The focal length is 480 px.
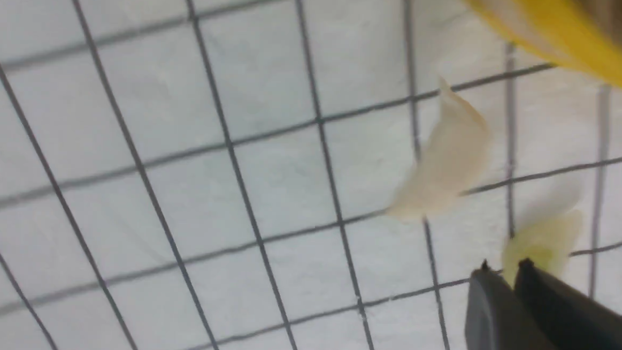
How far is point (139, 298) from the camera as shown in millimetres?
236

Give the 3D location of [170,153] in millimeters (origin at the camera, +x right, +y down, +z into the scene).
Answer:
(-59, -9, 206)

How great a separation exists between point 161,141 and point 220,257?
0.06 metres

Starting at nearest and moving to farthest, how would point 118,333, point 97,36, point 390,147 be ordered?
point 97,36
point 390,147
point 118,333

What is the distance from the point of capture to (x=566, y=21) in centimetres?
13.0

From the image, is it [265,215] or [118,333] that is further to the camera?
[118,333]

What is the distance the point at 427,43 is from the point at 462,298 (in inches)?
4.82

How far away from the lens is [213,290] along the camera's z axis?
0.774ft

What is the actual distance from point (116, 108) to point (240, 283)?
0.10 m

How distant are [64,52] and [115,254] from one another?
0.302ft

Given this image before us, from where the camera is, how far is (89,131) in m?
0.20

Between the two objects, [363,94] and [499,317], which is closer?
[499,317]

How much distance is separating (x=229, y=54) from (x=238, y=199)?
63 mm

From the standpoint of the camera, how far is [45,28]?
0.18 metres

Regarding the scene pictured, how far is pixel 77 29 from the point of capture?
18.3cm

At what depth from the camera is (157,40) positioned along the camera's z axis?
0.19 m

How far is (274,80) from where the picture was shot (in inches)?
7.67

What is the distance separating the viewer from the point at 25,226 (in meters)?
0.22

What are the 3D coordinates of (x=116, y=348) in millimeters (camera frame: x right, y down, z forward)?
(-99, 89, 247)

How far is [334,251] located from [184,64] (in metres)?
0.11

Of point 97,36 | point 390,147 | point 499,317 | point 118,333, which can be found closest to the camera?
point 499,317

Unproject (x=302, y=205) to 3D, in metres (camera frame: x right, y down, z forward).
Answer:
(-0.004, 0.014, 0.219)

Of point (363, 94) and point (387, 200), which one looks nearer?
point (363, 94)
